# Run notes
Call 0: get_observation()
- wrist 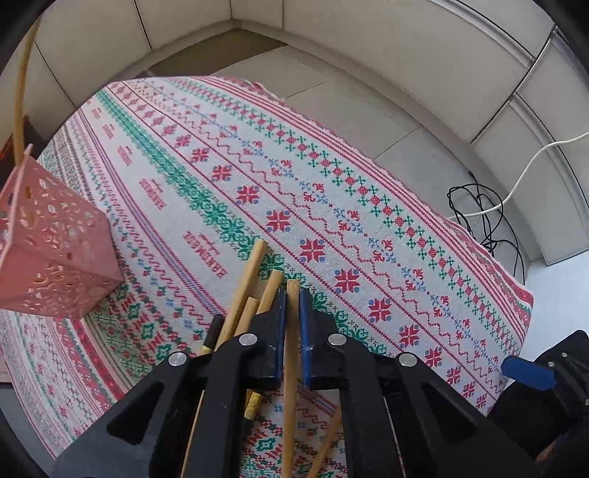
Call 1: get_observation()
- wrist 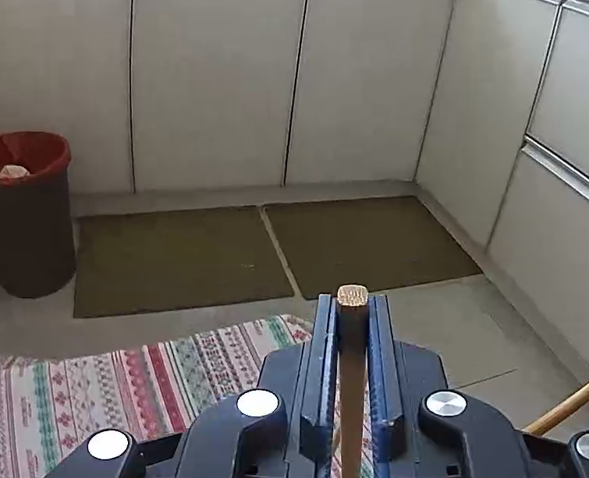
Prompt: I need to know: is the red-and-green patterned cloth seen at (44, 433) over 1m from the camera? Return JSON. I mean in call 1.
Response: {"estimate": false}

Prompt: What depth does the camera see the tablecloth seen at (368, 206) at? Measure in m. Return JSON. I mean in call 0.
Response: {"estimate_m": 0.150}

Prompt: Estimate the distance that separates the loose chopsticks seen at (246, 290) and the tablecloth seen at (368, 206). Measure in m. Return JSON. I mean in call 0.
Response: {"estimate_m": 0.098}

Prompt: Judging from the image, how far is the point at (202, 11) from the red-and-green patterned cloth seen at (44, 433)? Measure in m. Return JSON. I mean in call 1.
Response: {"estimate_m": 0.893}

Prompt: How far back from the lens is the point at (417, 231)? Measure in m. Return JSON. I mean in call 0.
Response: {"estimate_m": 0.146}

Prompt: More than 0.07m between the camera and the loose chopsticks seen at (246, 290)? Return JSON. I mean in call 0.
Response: {"estimate": true}

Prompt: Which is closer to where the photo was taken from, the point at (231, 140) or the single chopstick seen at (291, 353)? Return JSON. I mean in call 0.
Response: {"estimate": "single chopstick seen at (291, 353)"}

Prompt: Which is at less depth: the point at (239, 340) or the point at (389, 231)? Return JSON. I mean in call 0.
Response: {"estimate": "point at (239, 340)"}

